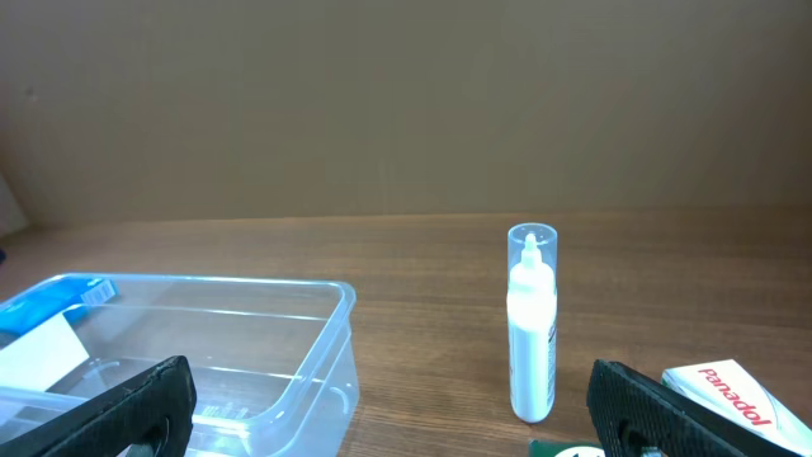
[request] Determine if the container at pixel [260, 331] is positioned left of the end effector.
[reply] yes
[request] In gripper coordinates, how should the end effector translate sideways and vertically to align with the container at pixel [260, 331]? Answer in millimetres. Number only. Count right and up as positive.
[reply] [-120, -151]
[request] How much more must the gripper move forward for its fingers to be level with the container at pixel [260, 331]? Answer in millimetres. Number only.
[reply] 204
